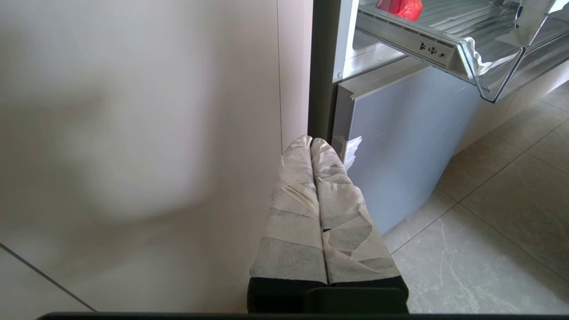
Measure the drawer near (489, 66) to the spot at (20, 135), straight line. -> About 0.618 m.
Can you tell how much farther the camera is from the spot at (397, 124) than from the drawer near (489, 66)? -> Estimated 0.235 m.
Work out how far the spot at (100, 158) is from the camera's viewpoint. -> I'd say 0.408 m.
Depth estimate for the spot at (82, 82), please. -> 0.342 m.
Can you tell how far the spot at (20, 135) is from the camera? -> The spot at (20, 135) sits about 0.340 m away.
